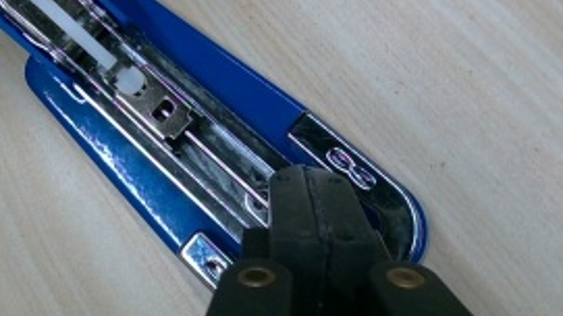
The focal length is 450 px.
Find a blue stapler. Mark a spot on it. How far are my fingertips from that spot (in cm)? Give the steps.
Where the fingertips would meet: pixel (301, 204), depth: about 11.2 cm
Blue stapler: pixel (181, 121), depth: about 14.1 cm
Forward = object depth - fingertip depth = 14.1 - 11.2 = 2.9 cm
Right of the fingertips: about -3.5 cm
Down from the fingertips: about -2.4 cm
Total distance = sqrt(forward^2 + right^2 + down^2) = sqrt(2.9^2 + (-3.5)^2 + (-2.4)^2) = 5.1 cm
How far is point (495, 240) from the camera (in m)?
0.13
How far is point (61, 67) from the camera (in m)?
0.15
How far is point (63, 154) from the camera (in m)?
0.15
